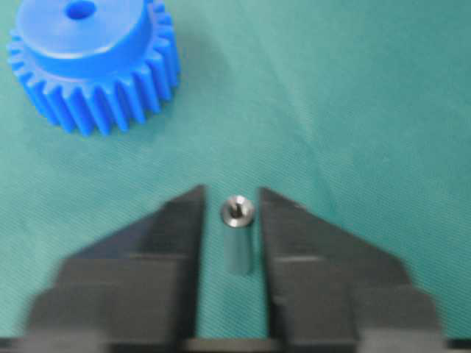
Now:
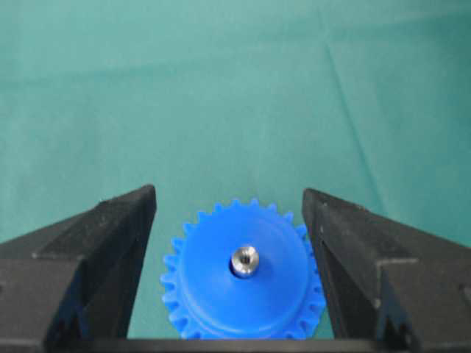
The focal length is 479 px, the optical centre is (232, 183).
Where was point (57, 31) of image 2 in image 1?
out of view
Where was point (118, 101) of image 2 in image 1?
out of view
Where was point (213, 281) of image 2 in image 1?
[51, 27]
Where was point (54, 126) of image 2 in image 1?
out of view
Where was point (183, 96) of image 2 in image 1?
out of view
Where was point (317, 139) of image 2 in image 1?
out of view
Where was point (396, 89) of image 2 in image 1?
out of view
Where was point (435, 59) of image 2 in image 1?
out of view
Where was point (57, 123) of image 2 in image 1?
out of view
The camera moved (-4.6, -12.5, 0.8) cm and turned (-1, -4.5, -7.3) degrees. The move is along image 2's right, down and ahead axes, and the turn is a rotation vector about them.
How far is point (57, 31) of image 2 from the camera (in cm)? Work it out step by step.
In image 1: out of view, so can't triangulate
Depth by eye ≈ 34.7 cm
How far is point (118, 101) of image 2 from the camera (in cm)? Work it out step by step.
In image 1: out of view, so can't triangulate
Depth by eye ≈ 31.5 cm
